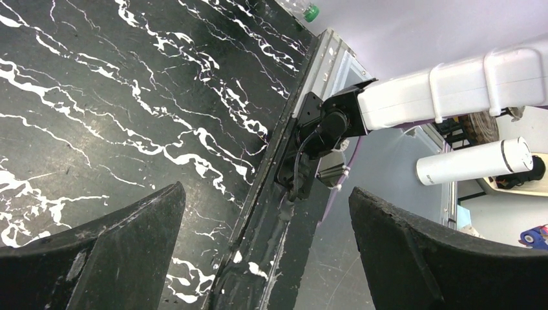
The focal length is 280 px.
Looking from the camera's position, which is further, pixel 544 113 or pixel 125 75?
pixel 544 113

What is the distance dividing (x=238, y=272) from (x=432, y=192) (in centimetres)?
57.8

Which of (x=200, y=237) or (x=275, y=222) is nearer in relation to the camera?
(x=200, y=237)

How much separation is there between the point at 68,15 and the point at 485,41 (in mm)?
690

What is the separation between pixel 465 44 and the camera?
21.62 inches

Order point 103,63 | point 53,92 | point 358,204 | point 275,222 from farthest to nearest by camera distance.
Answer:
point 275,222
point 103,63
point 53,92
point 358,204

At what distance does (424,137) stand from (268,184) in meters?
0.544

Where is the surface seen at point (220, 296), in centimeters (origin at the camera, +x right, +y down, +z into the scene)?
(-6.2, 17.5, 35.1)

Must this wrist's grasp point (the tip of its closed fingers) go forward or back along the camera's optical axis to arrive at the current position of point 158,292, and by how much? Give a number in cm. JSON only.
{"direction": "back", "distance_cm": 3.2}

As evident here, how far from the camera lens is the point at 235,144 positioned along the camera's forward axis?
415 mm

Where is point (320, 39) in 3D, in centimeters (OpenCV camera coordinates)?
(11.2, -26.0, 60.9)

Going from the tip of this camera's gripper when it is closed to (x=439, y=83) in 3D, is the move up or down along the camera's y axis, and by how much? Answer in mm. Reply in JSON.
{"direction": "up", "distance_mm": 101}

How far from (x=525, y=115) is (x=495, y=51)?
2.491 m

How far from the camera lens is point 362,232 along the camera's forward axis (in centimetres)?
12.7

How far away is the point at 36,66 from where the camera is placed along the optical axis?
29.7cm

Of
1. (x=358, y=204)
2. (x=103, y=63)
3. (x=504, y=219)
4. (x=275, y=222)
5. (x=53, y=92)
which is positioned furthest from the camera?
(x=504, y=219)

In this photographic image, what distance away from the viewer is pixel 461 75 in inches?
11.39

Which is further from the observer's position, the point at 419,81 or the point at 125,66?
the point at 125,66

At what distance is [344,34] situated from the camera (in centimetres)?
61.7

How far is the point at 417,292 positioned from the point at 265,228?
342 millimetres

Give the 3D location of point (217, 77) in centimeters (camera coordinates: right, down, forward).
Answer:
(-7.8, -12.1, 42.4)

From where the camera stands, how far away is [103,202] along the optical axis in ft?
0.992

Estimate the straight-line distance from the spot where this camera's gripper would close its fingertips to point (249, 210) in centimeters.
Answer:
26.1

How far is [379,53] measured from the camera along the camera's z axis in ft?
2.060

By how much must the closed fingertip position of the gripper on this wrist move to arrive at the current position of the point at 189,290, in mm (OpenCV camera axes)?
(-93, 139, 181)

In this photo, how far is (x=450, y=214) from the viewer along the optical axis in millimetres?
737

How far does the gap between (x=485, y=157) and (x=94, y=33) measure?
71.5 cm
